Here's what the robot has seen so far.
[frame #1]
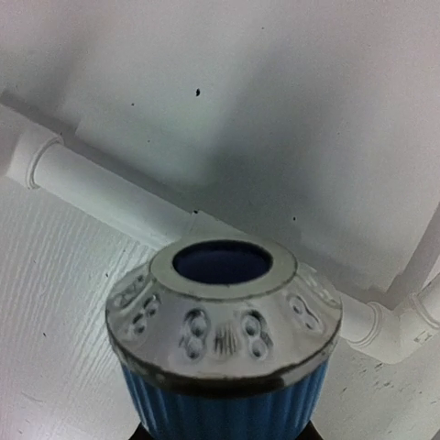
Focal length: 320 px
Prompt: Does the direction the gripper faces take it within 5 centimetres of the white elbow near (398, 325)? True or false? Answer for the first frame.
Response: false

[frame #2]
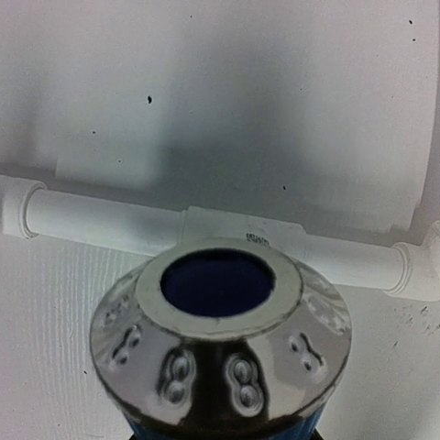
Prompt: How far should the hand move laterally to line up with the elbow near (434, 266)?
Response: right by 12.0 centimetres

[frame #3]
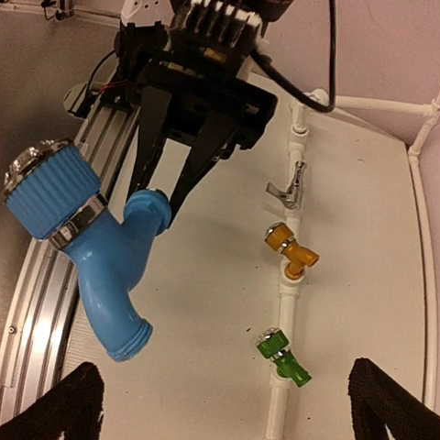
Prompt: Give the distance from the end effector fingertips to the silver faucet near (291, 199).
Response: about 42.7 centimetres

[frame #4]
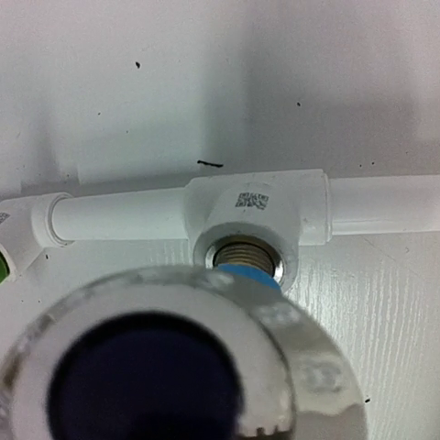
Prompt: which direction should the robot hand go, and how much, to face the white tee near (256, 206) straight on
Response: right by 0.8 centimetres, up by 4.4 centimetres

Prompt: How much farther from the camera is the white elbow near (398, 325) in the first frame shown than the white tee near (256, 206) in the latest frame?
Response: 6.4 centimetres

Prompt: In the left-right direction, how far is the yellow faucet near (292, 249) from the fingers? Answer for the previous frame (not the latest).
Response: right by 8.9 centimetres

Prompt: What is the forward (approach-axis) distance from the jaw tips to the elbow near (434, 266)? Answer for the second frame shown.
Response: about 6.6 centimetres

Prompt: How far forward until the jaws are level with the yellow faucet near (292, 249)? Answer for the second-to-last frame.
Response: about 30.0 centimetres

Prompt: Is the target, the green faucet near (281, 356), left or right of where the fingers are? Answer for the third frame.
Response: right

